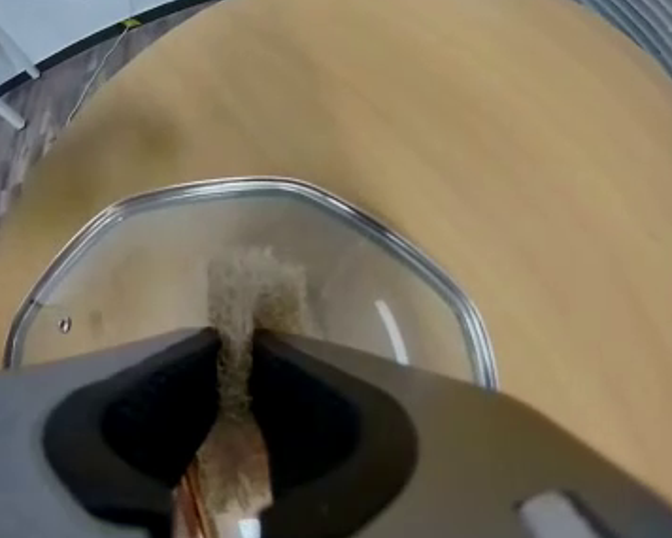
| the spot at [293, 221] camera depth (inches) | 7 |
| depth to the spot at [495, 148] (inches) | 8 |
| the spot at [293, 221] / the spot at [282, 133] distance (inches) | 3 |
